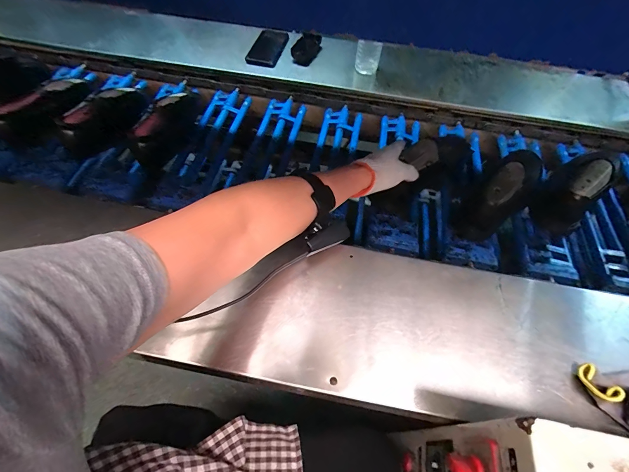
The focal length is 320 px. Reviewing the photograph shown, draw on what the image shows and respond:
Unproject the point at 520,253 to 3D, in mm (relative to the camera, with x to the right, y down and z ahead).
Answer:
(377, 33, 582)

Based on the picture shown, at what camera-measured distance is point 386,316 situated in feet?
1.559

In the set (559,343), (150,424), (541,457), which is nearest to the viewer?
(541,457)

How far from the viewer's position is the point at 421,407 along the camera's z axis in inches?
16.41

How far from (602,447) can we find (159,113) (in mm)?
810

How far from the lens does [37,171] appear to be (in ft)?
2.125

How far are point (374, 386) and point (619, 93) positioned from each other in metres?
0.992

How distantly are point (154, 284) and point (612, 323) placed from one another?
2.073 feet

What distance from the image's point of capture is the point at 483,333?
1.526ft

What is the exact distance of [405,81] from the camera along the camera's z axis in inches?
31.66

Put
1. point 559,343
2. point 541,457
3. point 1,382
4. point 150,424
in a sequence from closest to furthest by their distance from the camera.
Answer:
point 1,382 < point 541,457 < point 559,343 < point 150,424

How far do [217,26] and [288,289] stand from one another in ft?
2.646

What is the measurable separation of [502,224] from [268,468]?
1.902ft

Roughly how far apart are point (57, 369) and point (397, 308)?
0.409 meters

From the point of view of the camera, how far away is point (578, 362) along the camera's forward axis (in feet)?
1.469

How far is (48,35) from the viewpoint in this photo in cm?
84.9

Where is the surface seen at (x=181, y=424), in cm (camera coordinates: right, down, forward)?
(-26.3, 37.3, 62.8)

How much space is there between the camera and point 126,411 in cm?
60.7

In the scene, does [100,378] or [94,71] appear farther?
[100,378]

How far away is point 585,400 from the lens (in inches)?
16.57

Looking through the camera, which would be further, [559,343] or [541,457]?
[559,343]

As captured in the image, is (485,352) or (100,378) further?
(100,378)

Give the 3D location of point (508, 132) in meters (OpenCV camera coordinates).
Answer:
(0.476, -0.254, 0.780)
